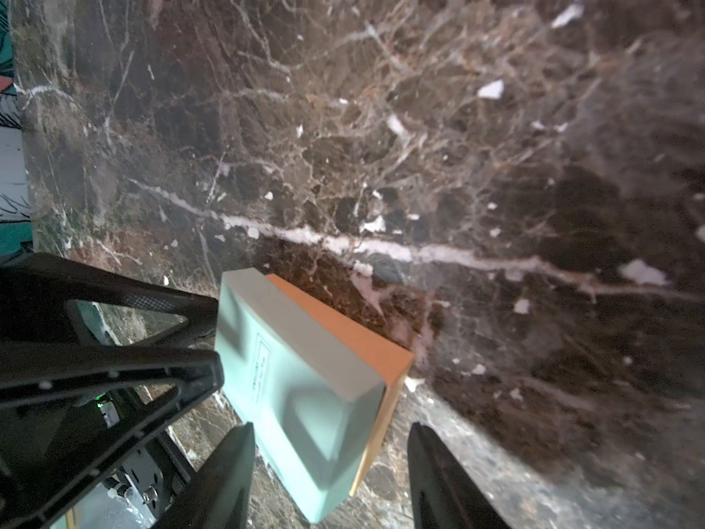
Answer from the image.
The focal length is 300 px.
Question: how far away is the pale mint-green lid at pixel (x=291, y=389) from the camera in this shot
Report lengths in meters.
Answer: 0.096m.

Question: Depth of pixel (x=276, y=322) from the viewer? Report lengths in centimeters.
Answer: 10.5cm.

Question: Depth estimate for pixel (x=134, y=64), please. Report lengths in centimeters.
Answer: 17.9cm.

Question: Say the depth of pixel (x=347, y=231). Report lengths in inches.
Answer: 4.8in.

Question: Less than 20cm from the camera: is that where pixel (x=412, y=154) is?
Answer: Yep.

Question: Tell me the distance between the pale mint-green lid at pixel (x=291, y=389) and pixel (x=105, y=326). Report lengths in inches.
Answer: 11.4in.

